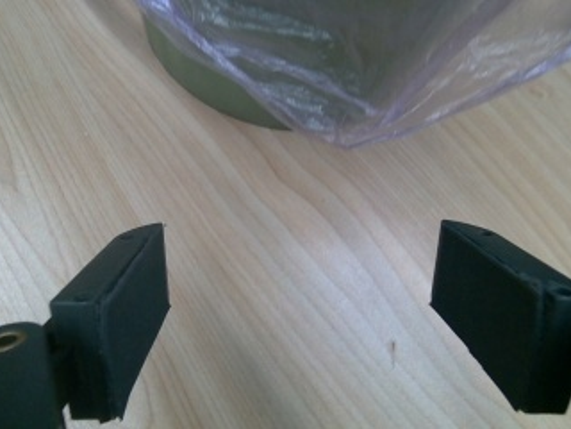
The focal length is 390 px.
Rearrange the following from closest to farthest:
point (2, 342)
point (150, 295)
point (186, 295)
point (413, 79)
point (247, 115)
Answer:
point (2, 342)
point (150, 295)
point (413, 79)
point (186, 295)
point (247, 115)

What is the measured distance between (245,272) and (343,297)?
0.155 ft

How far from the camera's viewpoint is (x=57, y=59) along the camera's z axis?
19.3cm

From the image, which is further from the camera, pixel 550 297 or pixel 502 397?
pixel 502 397

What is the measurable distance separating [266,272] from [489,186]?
140 mm

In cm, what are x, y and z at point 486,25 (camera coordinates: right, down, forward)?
(6.1, -5.8, 12.1)

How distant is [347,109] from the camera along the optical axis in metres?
0.139

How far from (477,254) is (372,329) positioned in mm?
105

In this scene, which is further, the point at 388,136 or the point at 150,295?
the point at 388,136

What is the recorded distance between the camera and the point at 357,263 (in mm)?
189

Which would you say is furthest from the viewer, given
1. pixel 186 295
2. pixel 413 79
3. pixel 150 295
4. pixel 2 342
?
pixel 186 295

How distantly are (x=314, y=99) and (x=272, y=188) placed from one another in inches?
2.46

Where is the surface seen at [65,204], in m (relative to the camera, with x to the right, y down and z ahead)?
(-0.098, -0.004, 0.167)

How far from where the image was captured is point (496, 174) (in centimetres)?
23.0

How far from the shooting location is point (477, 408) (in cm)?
17.7

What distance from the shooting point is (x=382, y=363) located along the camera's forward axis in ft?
0.572

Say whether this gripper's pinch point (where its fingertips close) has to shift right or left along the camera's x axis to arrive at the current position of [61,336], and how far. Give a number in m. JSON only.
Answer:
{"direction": "left", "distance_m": 0.040}

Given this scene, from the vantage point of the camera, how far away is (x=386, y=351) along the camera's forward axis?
0.177m

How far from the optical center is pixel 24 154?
171mm

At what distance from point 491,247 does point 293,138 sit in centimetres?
13.9

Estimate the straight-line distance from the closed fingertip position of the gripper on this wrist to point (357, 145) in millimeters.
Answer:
53

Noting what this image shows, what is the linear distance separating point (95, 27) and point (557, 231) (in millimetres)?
280

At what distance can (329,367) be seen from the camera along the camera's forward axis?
168 millimetres

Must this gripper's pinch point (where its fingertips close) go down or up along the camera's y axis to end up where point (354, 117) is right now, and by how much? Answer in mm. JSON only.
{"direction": "up", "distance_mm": 43}

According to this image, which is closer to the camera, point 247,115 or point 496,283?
point 496,283

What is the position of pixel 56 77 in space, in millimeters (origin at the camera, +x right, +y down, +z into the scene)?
(-116, -69, 189)

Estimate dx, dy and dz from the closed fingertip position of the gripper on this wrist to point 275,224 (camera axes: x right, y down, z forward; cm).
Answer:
(-0.8, -0.4, 7.4)
